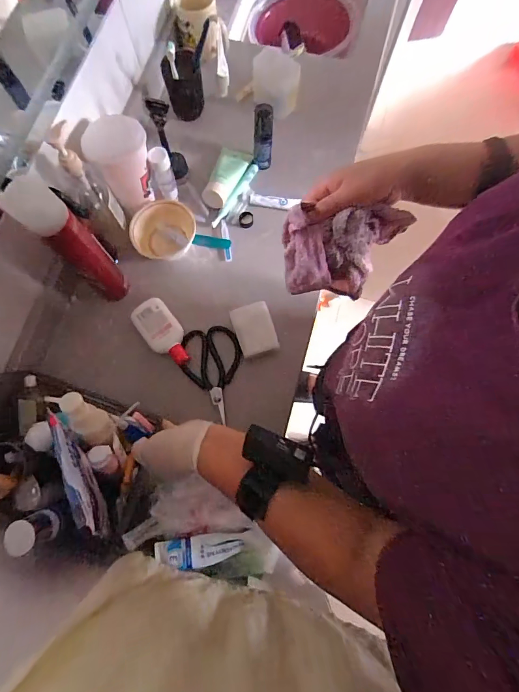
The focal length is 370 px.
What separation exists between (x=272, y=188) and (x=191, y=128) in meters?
0.206

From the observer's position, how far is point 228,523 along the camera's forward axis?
0.496m

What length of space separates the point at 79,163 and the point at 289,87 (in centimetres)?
45.9

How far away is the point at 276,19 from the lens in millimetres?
942

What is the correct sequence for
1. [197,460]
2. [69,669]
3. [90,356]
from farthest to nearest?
[90,356], [197,460], [69,669]

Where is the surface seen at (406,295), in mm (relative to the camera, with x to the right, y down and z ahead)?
(122, -44, 316)

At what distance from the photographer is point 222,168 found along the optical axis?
0.670 m

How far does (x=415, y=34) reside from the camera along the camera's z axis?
1.731m

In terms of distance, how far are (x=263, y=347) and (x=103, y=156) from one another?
37.7 cm

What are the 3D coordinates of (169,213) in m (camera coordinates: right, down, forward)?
(-0.164, -0.241, 0.646)

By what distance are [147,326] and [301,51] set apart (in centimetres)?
69.8

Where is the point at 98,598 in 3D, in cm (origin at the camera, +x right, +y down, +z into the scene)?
(-15.2, 23.5, 34.4)

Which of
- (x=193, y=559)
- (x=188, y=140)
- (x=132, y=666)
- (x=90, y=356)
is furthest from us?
(x=188, y=140)

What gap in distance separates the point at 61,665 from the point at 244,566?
0.948ft

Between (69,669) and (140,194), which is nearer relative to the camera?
(69,669)

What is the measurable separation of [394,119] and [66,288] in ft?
6.858

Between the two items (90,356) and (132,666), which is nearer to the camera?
(132,666)

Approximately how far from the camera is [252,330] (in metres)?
0.596

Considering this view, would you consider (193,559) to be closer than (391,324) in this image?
No

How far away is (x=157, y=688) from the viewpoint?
0.263 m

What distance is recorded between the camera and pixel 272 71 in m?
0.698

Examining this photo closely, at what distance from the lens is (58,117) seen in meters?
0.560

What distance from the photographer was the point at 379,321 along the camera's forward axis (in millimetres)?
335
